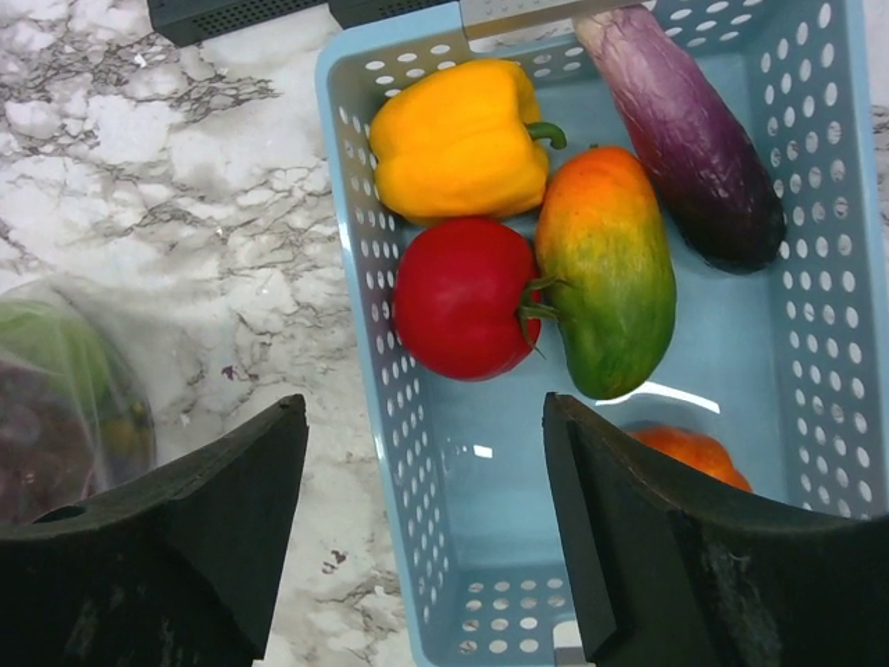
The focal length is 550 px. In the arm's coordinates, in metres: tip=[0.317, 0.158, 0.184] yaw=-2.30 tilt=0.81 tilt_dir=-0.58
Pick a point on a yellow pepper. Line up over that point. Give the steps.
Yellow pepper: at (454, 149)
Where the gripper would land: (471, 364)
Gap right in the picture ~ -0.006 m
Gap up in the picture ~ 0.095 m
Picture right, in the arm's axes = (cos(yaw), sin(yaw)) = (cos(-2.30), sin(-2.30)) = (-0.666, -0.746)
Picture up, in the arm's axes = (-sin(yaw), cos(yaw)) = (0.746, -0.666)
Move = gap right * picture right + gap up * picture up = -0.006 * (-0.666, -0.746) + 0.095 * (0.746, -0.666) = (0.075, -0.059) m
Target = tip + move = (0.317, 0.158) + (0.075, -0.059) = (0.392, 0.099) m
Distance to move = sqrt(0.075**2 + (-0.059)**2) = 0.095 m
Lined up before moving (within 0.02 m)? 0.095 >= 0.02, so no
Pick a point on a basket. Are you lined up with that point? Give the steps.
Basket: at (773, 367)
Where the gripper would land: (471, 364)
Gap right in the picture ~ 0.154 m
Gap up in the picture ~ -0.010 m
Picture right, in the arm's axes = (cos(yaw), sin(yaw)) = (cos(-2.30), sin(-2.30)) = (-0.666, -0.746)
Picture up, in the arm's axes = (-sin(yaw), cos(yaw)) = (0.746, -0.666)
Move = gap right * picture right + gap up * picture up = 0.154 * (-0.666, -0.746) + (-0.010) * (0.746, -0.666) = (-0.110, -0.108) m
Target = tip + move = (0.317, 0.158) + (-0.110, -0.108) = (0.207, 0.050) m
Distance to move = sqrt((-0.110)**2 + (-0.108)**2) = 0.154 m
Lined up (within 0.02 m)? 0.154 >= 0.02, so no
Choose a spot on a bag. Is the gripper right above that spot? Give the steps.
Bag: at (75, 416)
Where the gripper would land: (471, 364)
Gap right in the picture ~ -0.203 m
Gap up in the picture ~ -0.027 m
Picture right, in the arm's axes = (cos(yaw), sin(yaw)) = (cos(-2.30), sin(-2.30)) = (-0.666, -0.746)
Picture up, in the arm's axes = (-sin(yaw), cos(yaw)) = (0.746, -0.666)
Move = gap right * picture right + gap up * picture up = -0.203 * (-0.666, -0.746) + (-0.027) * (0.746, -0.666) = (0.115, 0.169) m
Target = tip + move = (0.317, 0.158) + (0.115, 0.169) = (0.432, 0.327) m
Distance to move = sqrt(0.115**2 + 0.169**2) = 0.204 m
Lined up (within 0.02 m)? 0.204 >= 0.02, so no
